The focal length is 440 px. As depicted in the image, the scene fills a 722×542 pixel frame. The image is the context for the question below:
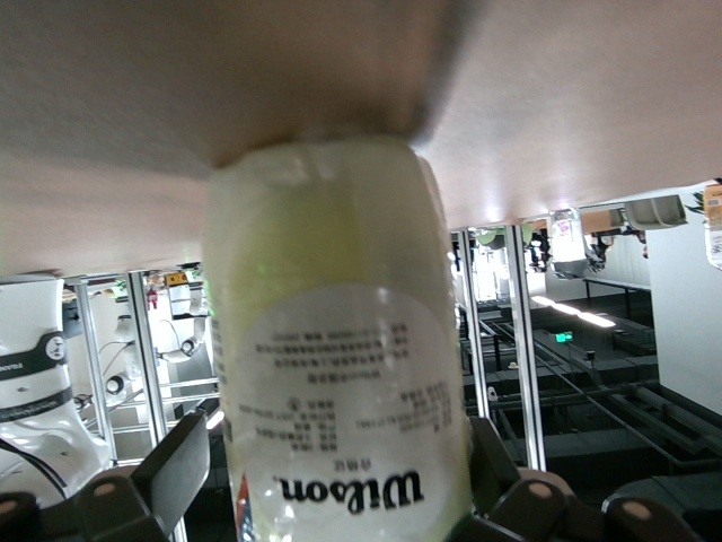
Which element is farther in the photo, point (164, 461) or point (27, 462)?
point (27, 462)

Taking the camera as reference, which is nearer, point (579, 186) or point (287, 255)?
point (287, 255)

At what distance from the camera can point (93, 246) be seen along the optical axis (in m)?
0.327

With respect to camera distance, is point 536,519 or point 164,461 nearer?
point 536,519

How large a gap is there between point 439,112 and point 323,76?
3.7 centimetres

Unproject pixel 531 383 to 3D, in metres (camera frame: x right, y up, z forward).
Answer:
(0.499, -0.320, 1.300)

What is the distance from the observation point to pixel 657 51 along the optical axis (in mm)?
75

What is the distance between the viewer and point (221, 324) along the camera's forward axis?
109 mm

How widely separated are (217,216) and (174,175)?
27 millimetres

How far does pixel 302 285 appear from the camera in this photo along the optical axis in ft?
0.317

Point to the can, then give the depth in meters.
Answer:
(340, 340), 0.097 meters

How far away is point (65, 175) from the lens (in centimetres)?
10.5

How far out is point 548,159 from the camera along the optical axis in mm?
193

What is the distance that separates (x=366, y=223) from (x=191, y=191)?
0.269 feet

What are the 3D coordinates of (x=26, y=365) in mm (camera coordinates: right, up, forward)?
(-497, -131, 637)

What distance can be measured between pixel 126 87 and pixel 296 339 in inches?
2.28

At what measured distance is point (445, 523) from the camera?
10.9 cm

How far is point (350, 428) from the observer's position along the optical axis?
0.099 metres
